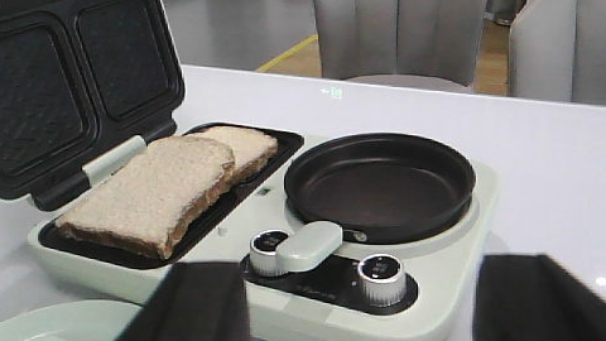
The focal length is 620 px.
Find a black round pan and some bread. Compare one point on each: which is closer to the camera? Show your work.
Black round pan: pixel (393, 188), depth ≈ 55.8 cm
Bread: pixel (140, 211), depth ≈ 49.6 cm
Compare the depths: 49.6 < 55.8
Answer: bread
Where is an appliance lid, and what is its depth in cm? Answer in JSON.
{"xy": [65, 71], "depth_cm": 56.7}
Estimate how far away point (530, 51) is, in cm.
122.3
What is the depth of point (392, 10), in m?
1.804
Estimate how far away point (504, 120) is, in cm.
82.1
